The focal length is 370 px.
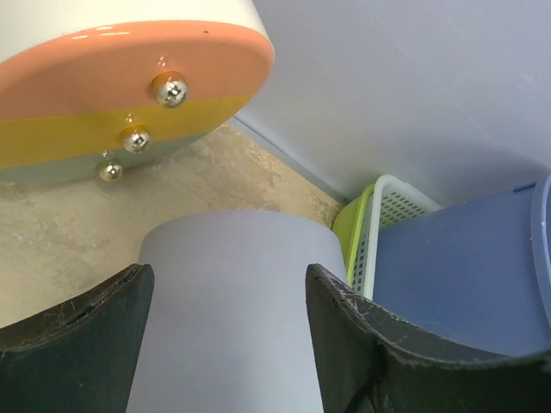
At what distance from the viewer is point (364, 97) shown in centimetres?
45.7

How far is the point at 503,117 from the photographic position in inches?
16.85

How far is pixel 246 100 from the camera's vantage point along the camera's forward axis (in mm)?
334

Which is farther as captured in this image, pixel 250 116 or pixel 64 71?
pixel 250 116

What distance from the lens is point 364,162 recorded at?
1.842 ft

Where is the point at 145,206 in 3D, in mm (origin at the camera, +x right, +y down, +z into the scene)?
(-150, 0, 417)

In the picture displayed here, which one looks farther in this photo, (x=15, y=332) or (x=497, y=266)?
(x=497, y=266)

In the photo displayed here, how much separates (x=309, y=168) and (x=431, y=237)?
21.9 centimetres

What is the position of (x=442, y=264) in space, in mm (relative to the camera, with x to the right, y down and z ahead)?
(187, 65, 429)

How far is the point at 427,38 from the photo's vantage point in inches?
14.66

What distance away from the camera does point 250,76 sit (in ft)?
0.94

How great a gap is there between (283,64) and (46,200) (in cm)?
30.3

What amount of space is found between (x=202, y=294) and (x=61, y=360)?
17.0cm

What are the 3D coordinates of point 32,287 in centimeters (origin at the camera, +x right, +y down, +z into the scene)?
(-22.9, 7.6, 32.9)

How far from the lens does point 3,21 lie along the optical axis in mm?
162

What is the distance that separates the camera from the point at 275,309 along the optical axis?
232mm

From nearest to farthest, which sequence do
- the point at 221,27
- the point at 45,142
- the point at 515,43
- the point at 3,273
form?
the point at 221,27 < the point at 45,142 < the point at 3,273 < the point at 515,43

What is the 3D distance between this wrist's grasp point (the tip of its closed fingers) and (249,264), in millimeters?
97

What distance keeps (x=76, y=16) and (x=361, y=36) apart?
29.8 centimetres

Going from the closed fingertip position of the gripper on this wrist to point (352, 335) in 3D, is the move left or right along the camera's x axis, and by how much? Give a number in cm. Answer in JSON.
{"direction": "right", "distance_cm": 3.6}

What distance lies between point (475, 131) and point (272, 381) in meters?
0.39

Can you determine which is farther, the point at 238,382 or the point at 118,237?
the point at 118,237

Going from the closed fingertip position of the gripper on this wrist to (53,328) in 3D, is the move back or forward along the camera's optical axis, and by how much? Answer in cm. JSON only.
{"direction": "back", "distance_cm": 7.1}

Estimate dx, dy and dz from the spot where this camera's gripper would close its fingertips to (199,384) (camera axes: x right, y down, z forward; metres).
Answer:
(-0.027, 0.080, 0.069)

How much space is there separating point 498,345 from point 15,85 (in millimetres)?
448

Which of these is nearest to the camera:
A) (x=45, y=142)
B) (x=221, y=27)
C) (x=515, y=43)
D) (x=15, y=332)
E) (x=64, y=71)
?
(x=15, y=332)

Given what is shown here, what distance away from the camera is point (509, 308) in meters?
0.36
